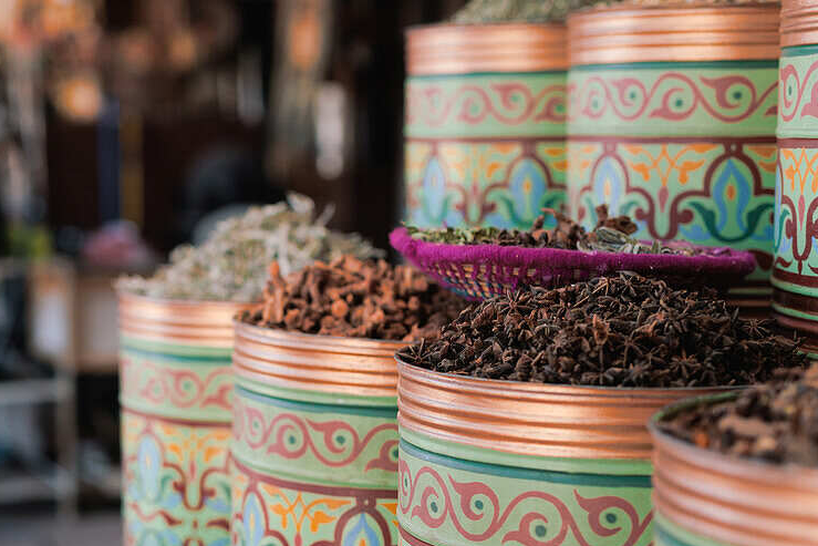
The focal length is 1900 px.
Whats the length of the purple woven basket located at (x=559, y=266)
Reply in plain English.
In real life, the purple woven basket located at (x=559, y=266) is about 0.28 meters long.
Please tell me the depth of the green painted tin located at (x=177, y=472) as seen from the camera. Reply in plain English.
The camera is separated from the green painted tin located at (x=177, y=472) by 1.86 meters.
What's the distance to the copper rim of tin located at (x=535, y=413) from the camera position? Reply in plain English.
The copper rim of tin located at (x=535, y=413) sits 1.30 meters from the camera.
